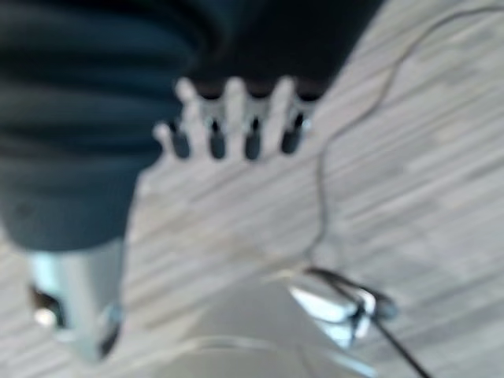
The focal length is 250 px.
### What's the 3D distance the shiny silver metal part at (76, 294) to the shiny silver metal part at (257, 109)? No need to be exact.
5 inches

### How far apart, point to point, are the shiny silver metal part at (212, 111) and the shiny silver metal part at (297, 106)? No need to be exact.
2 inches

